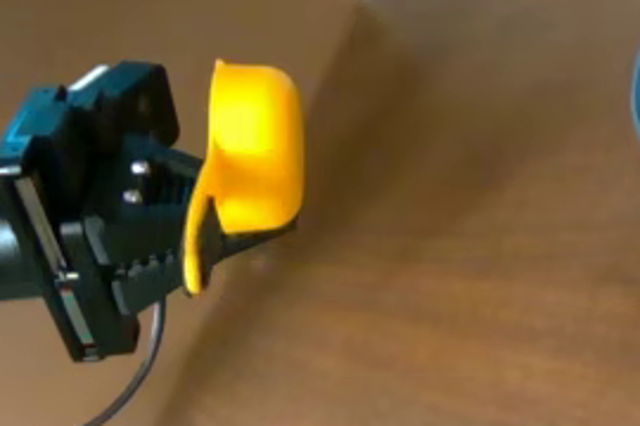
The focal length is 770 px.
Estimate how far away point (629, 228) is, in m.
0.47
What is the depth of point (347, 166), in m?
0.88
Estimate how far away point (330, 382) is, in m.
0.69
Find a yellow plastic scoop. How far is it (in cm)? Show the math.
Location: (252, 169)
Edge pixels: (199, 174), (302, 193)
Size in the image = sqrt((302 - 199)^2 + (193 - 174)^2) = 105 px
Actual size ≈ 3.8 cm
Distance = focal length * actual size / size in the image = 770 * 3.8 / 105 = 27.9 cm
